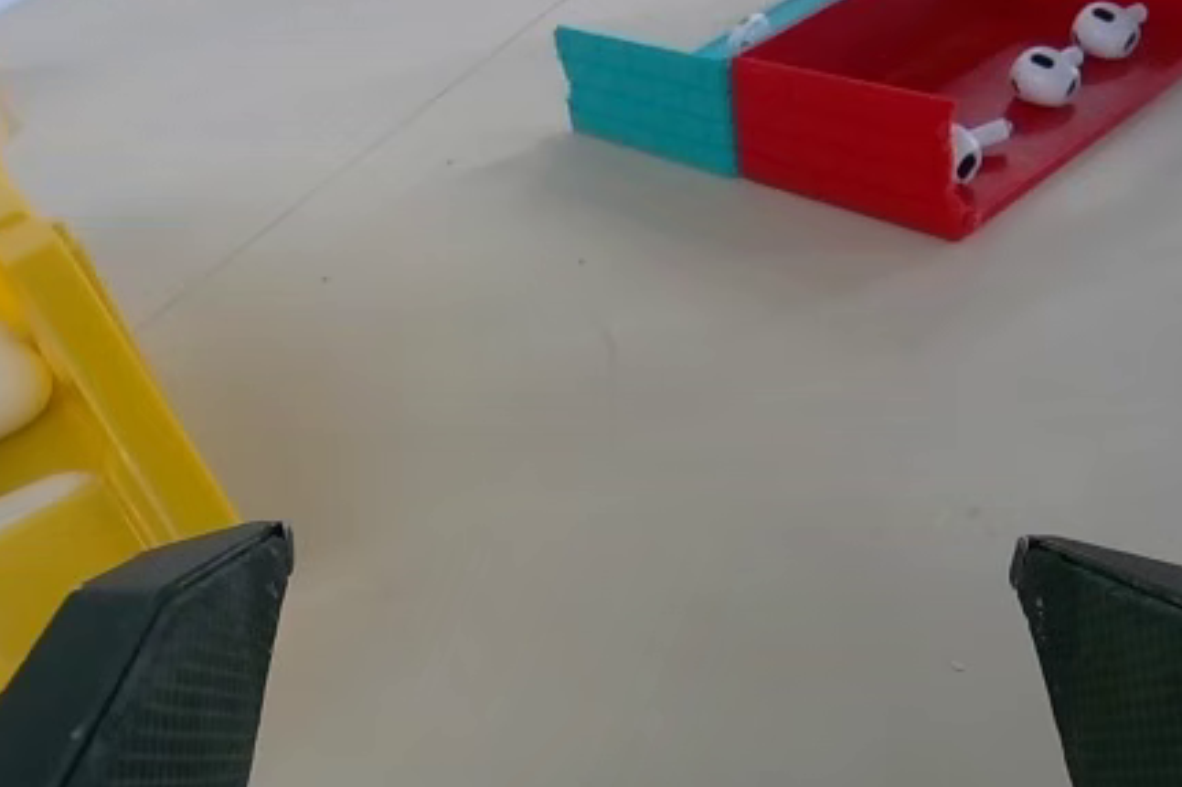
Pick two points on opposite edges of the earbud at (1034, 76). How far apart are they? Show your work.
Real size ≈ 1.9 cm
Endpoints: (1010, 76), (1079, 76)
Size in pixels = 1079 - 1010 = 69 px
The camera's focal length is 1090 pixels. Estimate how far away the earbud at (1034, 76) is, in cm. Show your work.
Depth = focal length * real size / size in pixels = 1090 * 1.9 / 69 = 30.0 cm
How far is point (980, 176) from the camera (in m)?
0.293
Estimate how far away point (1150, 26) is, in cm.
33.7
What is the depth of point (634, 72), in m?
0.337
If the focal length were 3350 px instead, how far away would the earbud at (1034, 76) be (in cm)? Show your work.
Depth = focal length * real size / size in pixels = 3350 * 1.9 / 69 = 92.2 cm
